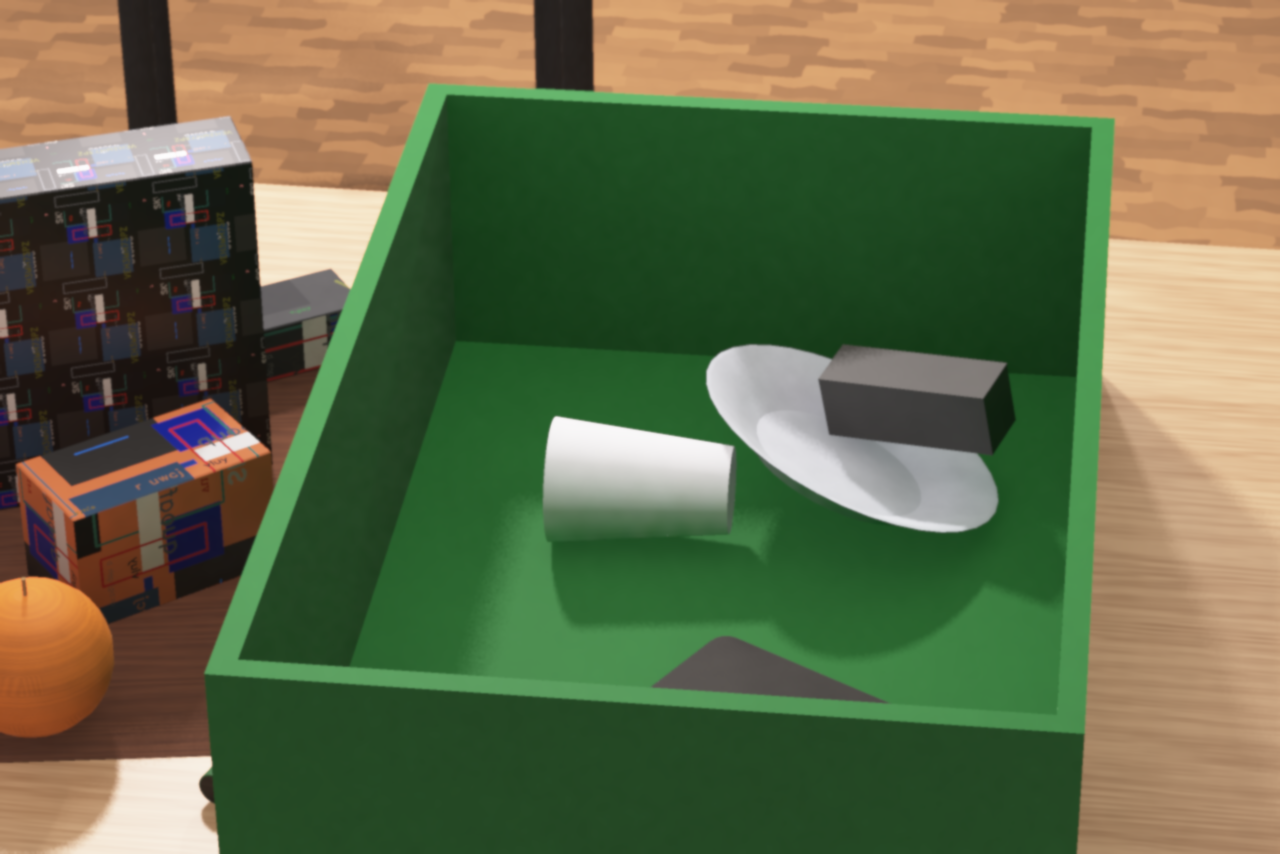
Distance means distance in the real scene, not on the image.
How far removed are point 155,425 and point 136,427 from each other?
10 mm

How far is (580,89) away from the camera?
3.41 metres

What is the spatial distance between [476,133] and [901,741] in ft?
2.15

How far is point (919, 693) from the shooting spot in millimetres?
2048

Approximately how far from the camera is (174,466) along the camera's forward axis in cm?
211.0

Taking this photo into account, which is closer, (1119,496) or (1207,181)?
(1119,496)

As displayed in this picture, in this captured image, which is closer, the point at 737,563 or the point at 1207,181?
the point at 737,563

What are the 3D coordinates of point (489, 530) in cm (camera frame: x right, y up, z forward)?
(-8.4, -5.8, 218.4)

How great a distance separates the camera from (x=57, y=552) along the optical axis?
2.10m

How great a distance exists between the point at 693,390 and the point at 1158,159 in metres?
1.66

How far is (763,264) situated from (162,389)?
366 mm

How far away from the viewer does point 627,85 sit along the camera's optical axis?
4.02m

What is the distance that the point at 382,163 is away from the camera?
3881mm

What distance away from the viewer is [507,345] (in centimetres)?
235.7

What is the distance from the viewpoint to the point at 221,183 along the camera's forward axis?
2.14 meters

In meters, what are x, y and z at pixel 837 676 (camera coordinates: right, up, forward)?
(0.104, -0.132, 2.062)
